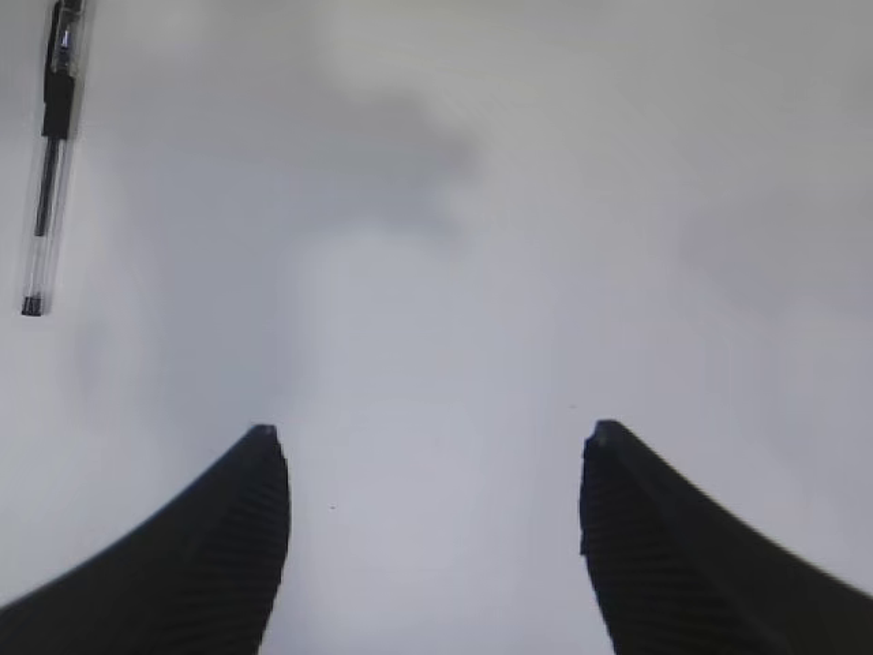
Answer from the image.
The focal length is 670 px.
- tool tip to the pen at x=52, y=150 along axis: 22.0 cm
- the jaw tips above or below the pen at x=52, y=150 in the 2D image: Below
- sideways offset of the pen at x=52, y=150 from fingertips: Left by 17.3 cm
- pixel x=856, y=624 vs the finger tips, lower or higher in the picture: Lower
